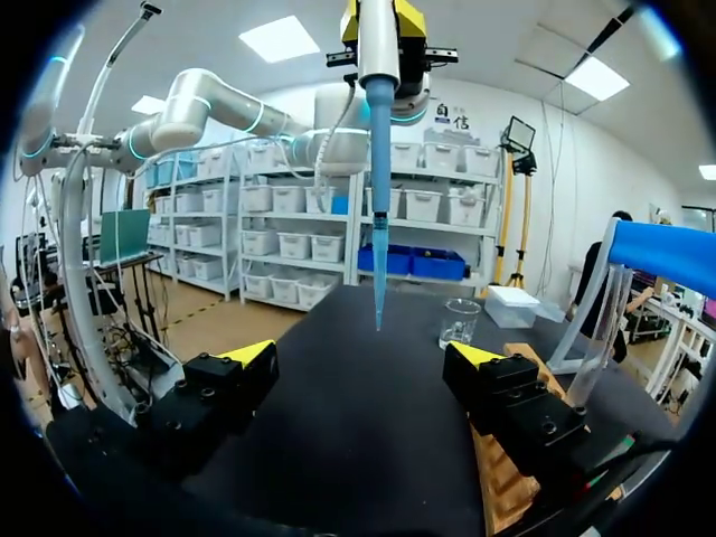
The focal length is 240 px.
range to pixel x=442, y=426 ... 0.2 metres
closest to lens, pixel x=487, y=245 or pixel x=180, y=278 ... pixel x=487, y=245
less depth (pixel x=228, y=223 vs pixel x=384, y=449) ... pixel x=384, y=449
pixel x=558, y=232 camera range ... 1.9 metres
